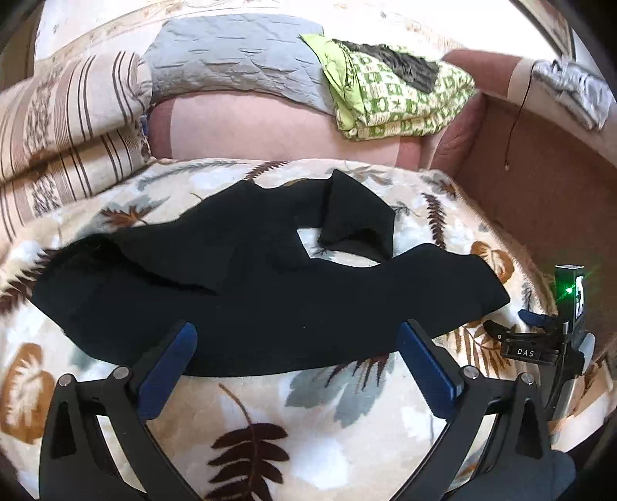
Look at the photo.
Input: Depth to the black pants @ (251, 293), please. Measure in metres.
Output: approx. 0.215 metres
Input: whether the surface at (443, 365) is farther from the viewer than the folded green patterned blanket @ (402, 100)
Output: no
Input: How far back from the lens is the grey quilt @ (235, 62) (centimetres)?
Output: approx. 42.1 centimetres
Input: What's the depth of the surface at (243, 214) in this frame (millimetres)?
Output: approx. 298 millimetres
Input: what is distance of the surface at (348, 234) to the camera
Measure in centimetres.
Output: approx. 30.1 centimetres
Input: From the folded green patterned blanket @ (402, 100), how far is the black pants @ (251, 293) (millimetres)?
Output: approx. 538 millimetres
